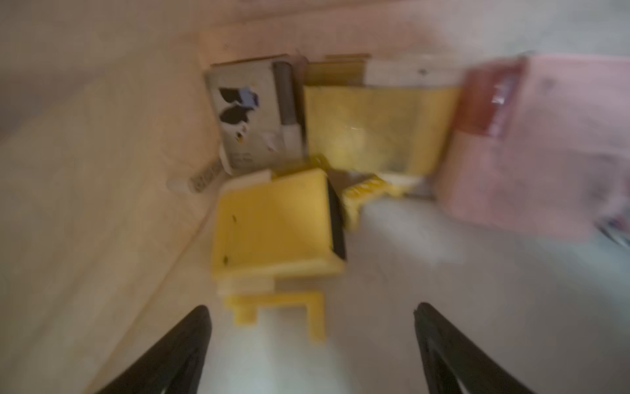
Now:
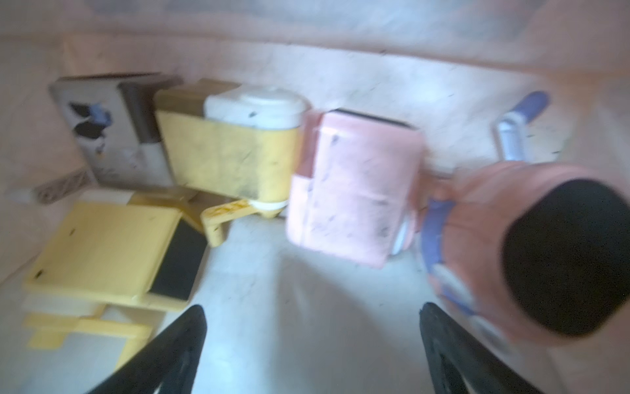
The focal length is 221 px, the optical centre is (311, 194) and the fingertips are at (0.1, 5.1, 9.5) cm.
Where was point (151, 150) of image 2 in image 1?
[290, 131]
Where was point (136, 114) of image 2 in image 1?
[283, 94]
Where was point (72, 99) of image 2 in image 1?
[222, 85]
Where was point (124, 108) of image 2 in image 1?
[273, 88]
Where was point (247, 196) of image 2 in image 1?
[390, 171]
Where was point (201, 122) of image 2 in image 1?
[355, 92]
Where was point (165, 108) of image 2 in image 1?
[313, 83]
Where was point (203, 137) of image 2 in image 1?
[354, 109]
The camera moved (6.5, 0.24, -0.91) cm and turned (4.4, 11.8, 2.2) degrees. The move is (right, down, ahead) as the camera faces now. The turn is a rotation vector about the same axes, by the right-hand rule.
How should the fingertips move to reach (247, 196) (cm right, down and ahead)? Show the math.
In image 1: (390, 171)
Lens distortion: small
Without the rotation = (390, 171) rotated by (-4.4, -11.8, -2.2) degrees = (341, 187)
Parallax in x = 341 - 247 = 94 px
Pixels from centre = 341 - 311 = 30 px
Depth = (focal length * move right - pixels from centre * move ahead) / parallax = (221 * 6.5 - 30 * (-0.91)) / 94 = (1436.5 - (-27.3)) / 94 = 1463.8 / 94 = 15.6 cm
Right of the camera = (x - centre x) * depth / focal length = (247 - 311) * 15.6 / 221 = -4.5 cm
Down from the camera = (y - centre y) * depth / focal length = (196 - 194) * 15.6 / 221 = 0.1 cm
Offset = (right, down, depth) - fingertips = (-4.5, 0.1, 15.6) - (0.1, 5.1, 9.5) = (-4.6, -5.0, 6.1) cm
Between the fingers? no
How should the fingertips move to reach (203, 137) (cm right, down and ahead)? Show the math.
In image 1: (354, 109)
Lens distortion: small
Without the rotation = (354, 109) rotated by (-4.4, -11.8, -2.2) degrees = (305, 129)
Parallax in x = 305 - 203 = 102 px
Pixels from centre = 305 - 311 = -6 px
Depth = (focal length * move right - pixels from centre * move ahead) / parallax = (221 * 6.5 - (-6) * (-0.91)) / 102 = (1436.5 - 5.46) / 102 = 1431.04 / 102 = 14.0 cm
Right of the camera ≈ -6.9 cm
Down from the camera ≈ -3.3 cm
Offset = (right, down, depth) - fingertips = (-6.9, -3.3, 14.0) - (0.1, 5.1, 9.5) = (-7.0, -8.4, 4.5) cm
Between the fingers? no
